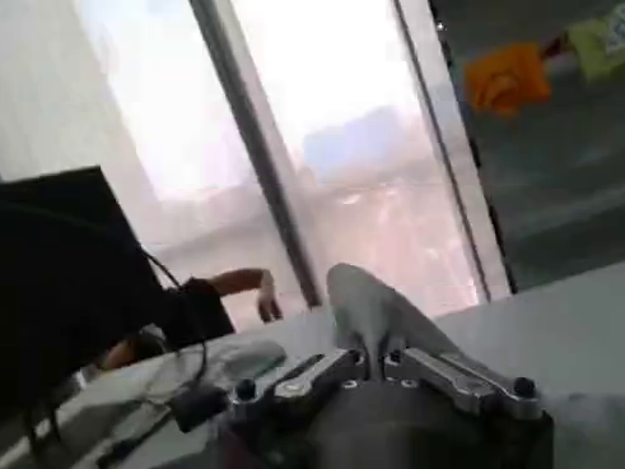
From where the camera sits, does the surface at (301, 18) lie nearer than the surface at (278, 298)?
yep
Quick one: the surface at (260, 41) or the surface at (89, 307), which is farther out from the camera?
surface at (260, 41)
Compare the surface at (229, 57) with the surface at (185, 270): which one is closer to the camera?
surface at (229, 57)
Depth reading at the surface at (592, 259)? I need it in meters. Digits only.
1.36
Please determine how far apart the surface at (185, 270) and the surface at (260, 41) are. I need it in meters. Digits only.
1.05
